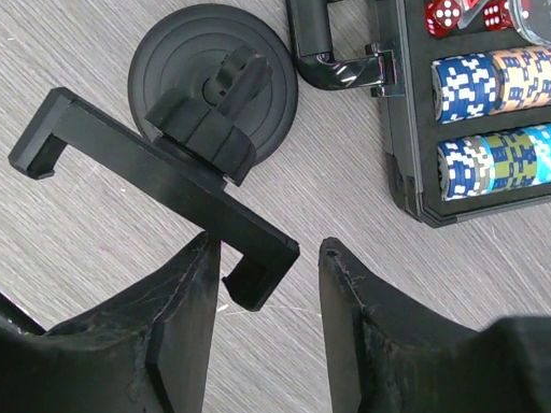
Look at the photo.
What depth would a depth sensor at the camera report for the surface at 475,262 in cm?

Looks like 38.2cm.

The surface at 380,112 closer than 20cm to the lens? Return a boolean.

false

Would you say the surface at 6,98 or the surface at 219,411 is farther from the camera?

The surface at 219,411 is the more distant one.

Between the surface at 6,98 and the surface at 475,262, how far is it in cm?

I'd say 36.5cm.

what depth is the surface at 499,146 at
(in cm)

About 29.4cm from the camera.

Camera-to-surface at 272,376 range in cm?

Maybe 36.7cm.

If I'm looking through this camera, how far away is the surface at 321,67 in cm?

Its depth is about 30.0cm.

Straight-line distance, the surface at 272,376 to the surface at 380,112 in cm?

Around 21.9cm.

